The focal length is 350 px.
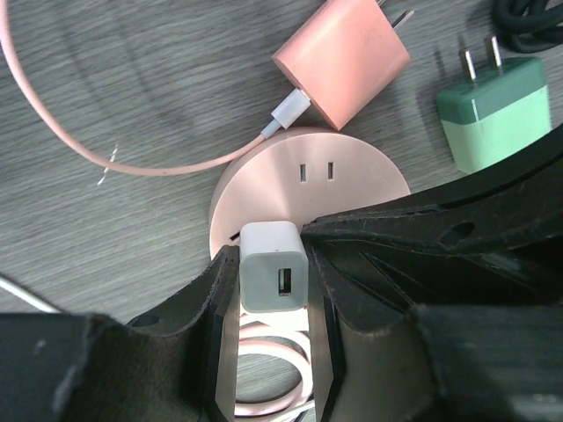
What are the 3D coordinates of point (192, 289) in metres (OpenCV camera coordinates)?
(-0.025, 0.021, 0.095)

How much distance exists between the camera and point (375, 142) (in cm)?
18.1

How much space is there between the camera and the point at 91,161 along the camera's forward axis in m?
0.169

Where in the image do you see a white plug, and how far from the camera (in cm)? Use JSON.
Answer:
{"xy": [274, 267], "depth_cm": 12.8}

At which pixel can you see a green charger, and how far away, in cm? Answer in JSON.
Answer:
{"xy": [497, 114], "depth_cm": 15.4}

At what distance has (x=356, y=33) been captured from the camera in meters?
0.136

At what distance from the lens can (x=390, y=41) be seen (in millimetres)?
139

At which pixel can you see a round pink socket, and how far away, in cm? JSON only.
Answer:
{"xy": [308, 189], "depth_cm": 15.2}

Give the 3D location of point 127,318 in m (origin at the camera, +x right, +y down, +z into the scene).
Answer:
(-0.092, 0.063, 0.204)

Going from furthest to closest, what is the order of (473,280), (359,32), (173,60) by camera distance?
(173,60) > (359,32) > (473,280)

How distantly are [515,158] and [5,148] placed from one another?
0.207 meters

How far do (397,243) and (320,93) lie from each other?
0.072 m

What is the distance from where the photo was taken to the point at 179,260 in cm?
19.4

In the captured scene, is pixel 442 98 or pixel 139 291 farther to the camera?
pixel 139 291

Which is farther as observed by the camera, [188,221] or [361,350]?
[188,221]

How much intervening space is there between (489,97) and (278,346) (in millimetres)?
174

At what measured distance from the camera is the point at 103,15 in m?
0.147

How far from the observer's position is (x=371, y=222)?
12.1cm

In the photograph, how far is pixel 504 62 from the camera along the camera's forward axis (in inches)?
6.44

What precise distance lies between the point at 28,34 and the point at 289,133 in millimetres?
120
